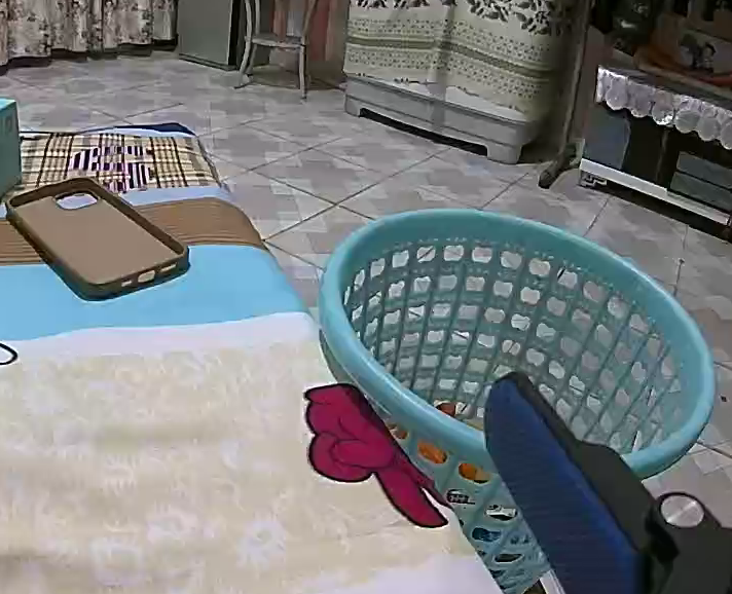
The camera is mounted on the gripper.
Query: Which sits closer to the camera, pixel [682, 87] or pixel [637, 507], in this frame?
Result: Pixel [637, 507]
Query: How far back from the lens is pixel [726, 74] in m?
Result: Around 1.99 m
Query: Find the distance between pixel [479, 159] and the camera. (in m)
Result: Around 2.17 m
Query: How far does the camera sit from pixel [222, 72] in m?
Result: Around 2.73 m
Query: hey which is further back, pixel [316, 53] or pixel [4, 135]
Result: Pixel [316, 53]
Query: In the actual world, pixel [682, 87] is how far from pixel [4, 135] in m?
Result: Around 2.10 m
Query: What distance is there between pixel [316, 53] and pixel [479, 159] in m?
Result: Around 1.04 m
